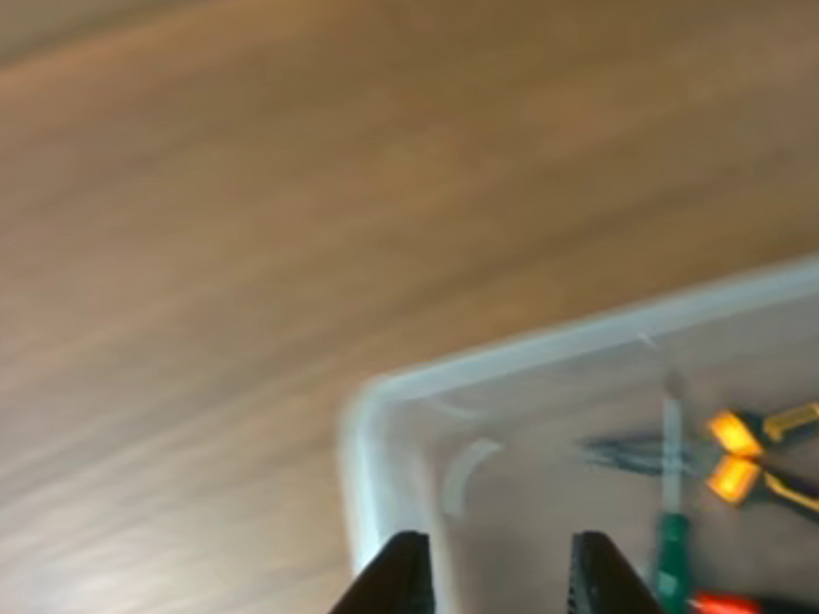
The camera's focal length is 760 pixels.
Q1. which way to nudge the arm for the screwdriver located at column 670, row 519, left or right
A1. Right.

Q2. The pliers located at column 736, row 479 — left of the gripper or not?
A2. No.

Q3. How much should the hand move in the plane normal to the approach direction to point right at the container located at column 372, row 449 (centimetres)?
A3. 4.7 cm to the left; 9.2 cm down.

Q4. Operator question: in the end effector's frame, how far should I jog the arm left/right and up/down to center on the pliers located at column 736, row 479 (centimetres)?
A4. 10.4 cm to the right; 15.4 cm down.

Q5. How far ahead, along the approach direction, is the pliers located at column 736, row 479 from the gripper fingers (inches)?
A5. 8.0 in.

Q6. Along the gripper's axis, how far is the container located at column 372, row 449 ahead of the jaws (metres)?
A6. 0.145 m.

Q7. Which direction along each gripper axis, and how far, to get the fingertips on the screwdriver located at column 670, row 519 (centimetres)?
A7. 7.4 cm to the right; 17.0 cm down; 19.5 cm forward.

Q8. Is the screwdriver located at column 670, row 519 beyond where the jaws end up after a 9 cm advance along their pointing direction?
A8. Yes.

